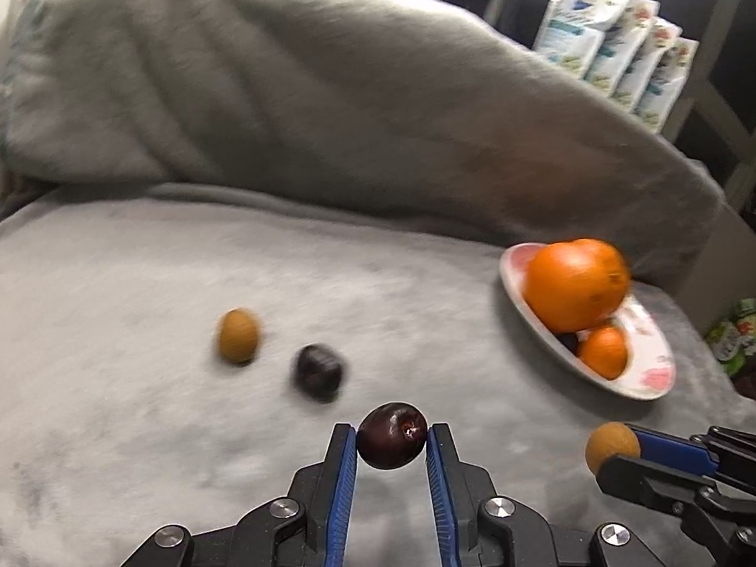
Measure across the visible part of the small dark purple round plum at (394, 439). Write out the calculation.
Actual size: about 2.0 cm
Edges: (373, 410), (410, 460)
Size in pixels = sqrt((410 - 373)^2 + (460 - 410)^2) = 62 px
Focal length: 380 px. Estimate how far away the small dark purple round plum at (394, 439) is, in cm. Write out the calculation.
Depth = focal length * actual size / size in pixels = 380 * 2.0 / 62 = 12.3 cm
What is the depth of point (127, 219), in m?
0.230
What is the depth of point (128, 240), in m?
0.216
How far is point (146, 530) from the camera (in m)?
0.112
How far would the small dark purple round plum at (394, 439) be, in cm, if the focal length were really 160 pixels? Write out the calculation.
Depth = focal length * actual size / size in pixels = 160 * 2.0 / 62 = 5.2 cm
